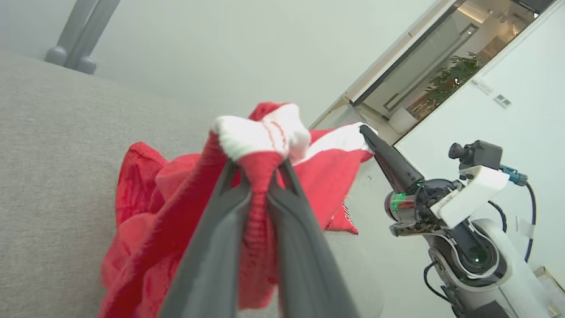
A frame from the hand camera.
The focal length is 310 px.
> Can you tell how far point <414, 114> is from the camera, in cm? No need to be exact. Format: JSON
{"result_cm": 434}
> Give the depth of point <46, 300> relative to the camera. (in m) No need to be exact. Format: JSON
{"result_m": 0.23}
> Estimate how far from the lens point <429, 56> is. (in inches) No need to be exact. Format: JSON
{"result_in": 166}
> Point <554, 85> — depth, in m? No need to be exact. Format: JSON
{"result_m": 3.03}
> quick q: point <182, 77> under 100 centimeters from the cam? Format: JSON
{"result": true}
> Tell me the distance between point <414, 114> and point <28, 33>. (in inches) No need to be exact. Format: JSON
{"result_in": 176}
